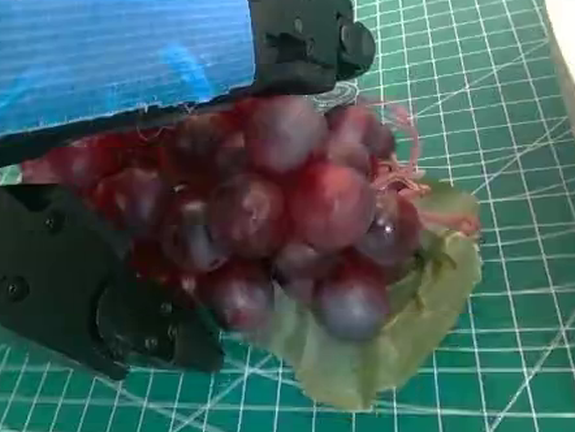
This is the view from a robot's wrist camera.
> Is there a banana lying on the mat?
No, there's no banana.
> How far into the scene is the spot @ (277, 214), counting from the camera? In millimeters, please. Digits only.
109
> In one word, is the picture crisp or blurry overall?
Blurry
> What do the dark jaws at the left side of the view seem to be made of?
They seem to be made of black plastic.
